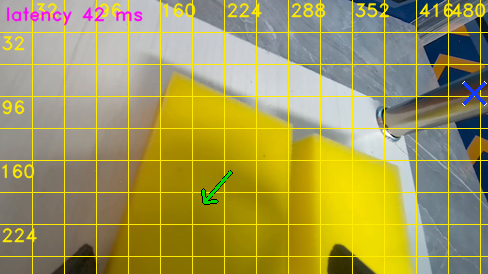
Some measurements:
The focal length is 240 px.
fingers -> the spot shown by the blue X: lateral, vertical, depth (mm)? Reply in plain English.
The spot shown by the blue X is 179 millimetres to the right, 31 millimetres up and 91 millimetres forward.
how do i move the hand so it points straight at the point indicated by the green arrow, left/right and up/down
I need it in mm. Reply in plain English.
Roughly 2 millimetres to the left and 16 millimetres up.
